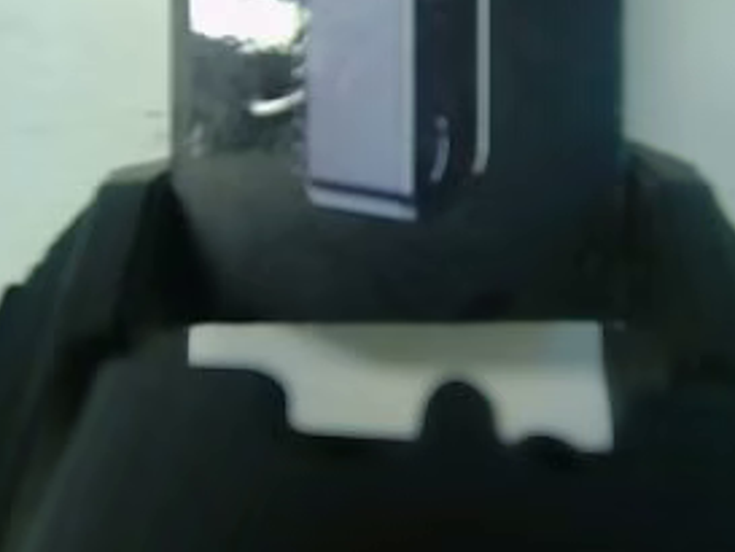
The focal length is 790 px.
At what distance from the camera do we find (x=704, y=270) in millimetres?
83

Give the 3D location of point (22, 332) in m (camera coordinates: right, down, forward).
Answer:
(-0.034, 0.006, 0.081)

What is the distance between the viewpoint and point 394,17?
0.305ft

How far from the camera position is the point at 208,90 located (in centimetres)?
10.1

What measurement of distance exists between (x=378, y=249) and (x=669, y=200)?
0.04 meters

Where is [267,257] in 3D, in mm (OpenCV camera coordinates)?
(-13, -2, 101)

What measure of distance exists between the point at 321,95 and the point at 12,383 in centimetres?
4.7

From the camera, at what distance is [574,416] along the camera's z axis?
12.2 cm

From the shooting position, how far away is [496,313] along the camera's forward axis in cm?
9.9

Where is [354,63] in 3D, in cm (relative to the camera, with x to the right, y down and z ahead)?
(-0.2, -2.6, 9.5)

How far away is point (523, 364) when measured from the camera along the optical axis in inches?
4.79

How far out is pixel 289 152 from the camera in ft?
0.33

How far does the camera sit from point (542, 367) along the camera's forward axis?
0.12m

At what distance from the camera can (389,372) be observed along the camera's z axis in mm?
123
